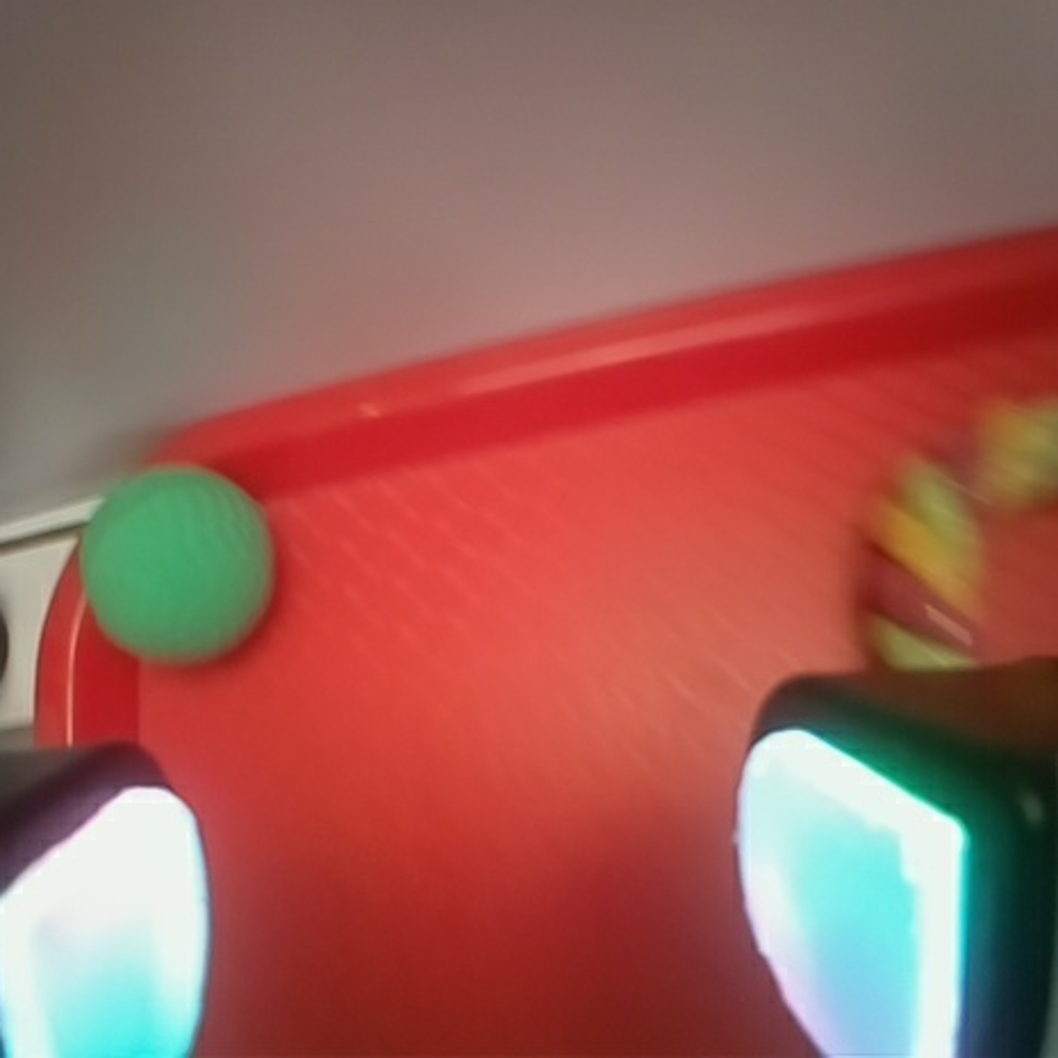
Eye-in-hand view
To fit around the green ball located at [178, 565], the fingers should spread 3.9 centimeters.
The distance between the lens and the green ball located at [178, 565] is 14.7 centimeters.
